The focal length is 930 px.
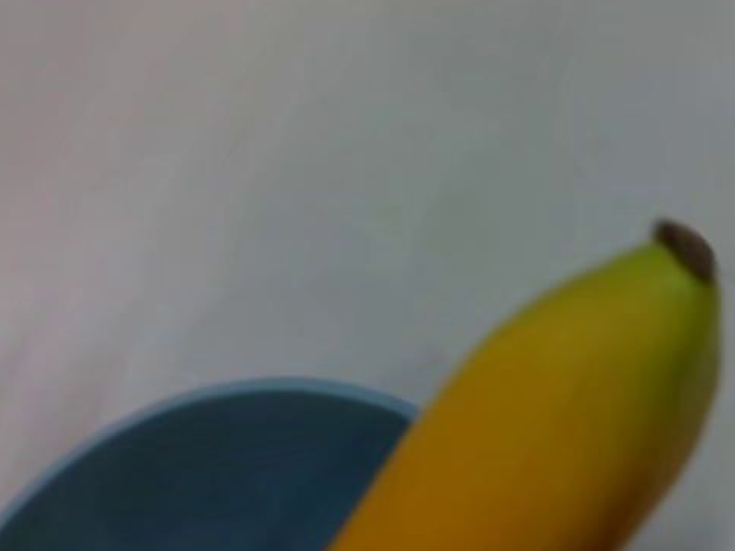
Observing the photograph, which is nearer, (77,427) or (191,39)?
(77,427)

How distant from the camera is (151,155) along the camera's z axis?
32.3cm

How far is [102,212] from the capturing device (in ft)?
1.045

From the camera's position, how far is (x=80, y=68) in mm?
354

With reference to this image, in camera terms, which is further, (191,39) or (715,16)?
(191,39)

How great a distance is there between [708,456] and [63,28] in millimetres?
282

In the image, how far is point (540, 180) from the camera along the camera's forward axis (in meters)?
0.271

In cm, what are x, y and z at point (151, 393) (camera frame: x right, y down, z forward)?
(-6.4, 3.5, 28.0)

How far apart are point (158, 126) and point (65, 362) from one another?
0.088 meters

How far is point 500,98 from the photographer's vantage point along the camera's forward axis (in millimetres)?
288

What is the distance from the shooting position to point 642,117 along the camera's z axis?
0.269 metres

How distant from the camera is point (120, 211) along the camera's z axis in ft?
1.038

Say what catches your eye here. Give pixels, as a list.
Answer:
- bowl (140, 511)
- banana (556, 432)

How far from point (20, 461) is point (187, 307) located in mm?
66

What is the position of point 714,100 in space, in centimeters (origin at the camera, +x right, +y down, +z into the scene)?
(10.0, -5.0, 26.5)

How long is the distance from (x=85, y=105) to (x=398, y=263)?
0.472 feet

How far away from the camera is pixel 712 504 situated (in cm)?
21.7
